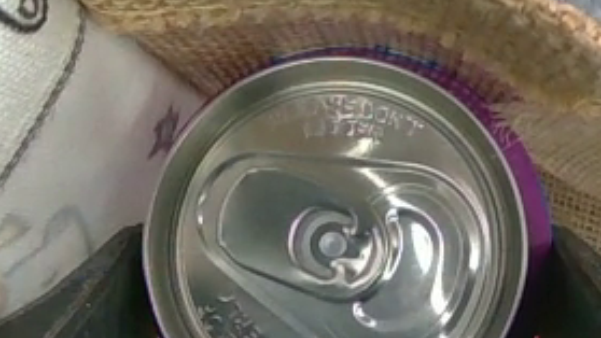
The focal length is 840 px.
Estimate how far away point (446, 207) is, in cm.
11.6
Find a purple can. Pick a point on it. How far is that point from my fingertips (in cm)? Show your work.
Where the fingertips would meet: at (350, 244), depth ≈ 14.9 cm
Purple can: at (347, 233), depth ≈ 11.7 cm
Forward = object depth - fingertip depth = 11.7 - 14.9 = -3.2 cm
Right of the fingertips ≈ 0.0 cm
Down from the fingertips ≈ -0.6 cm
Total distance = √(forward² + right² + down²) = √((-3.2)² + 0.0² + (-0.6)²) = 3.3 cm
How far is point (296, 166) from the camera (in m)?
0.12
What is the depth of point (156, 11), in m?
0.10
